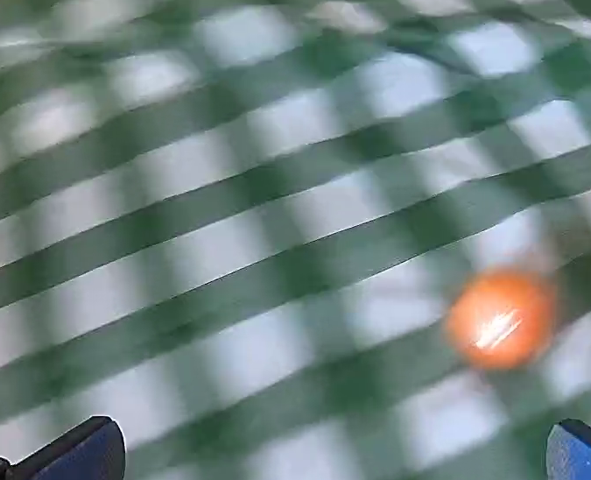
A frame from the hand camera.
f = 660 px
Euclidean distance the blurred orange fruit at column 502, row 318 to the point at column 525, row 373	2.8 centimeters
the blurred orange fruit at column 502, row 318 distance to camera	24.3 centimeters
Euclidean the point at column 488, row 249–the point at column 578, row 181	6.5 centimeters
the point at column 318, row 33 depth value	33.0 centimeters
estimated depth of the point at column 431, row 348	26.2 centimeters
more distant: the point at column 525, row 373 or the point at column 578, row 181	the point at column 578, row 181
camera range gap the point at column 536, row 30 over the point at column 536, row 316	7.9 centimeters
